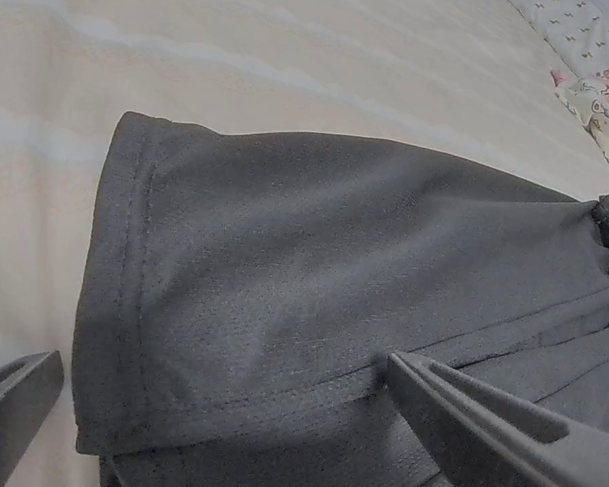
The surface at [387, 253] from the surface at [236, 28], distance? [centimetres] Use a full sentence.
The distance separating the surface at [387, 253] and the surface at [236, 28] is roughly 15.6 cm.
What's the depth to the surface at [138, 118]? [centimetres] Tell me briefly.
The surface at [138, 118] is at a depth of 11.3 cm.
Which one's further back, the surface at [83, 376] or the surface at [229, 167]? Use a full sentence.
Looking at the surface at [83, 376] and the surface at [229, 167], the one further back is the surface at [229, 167].
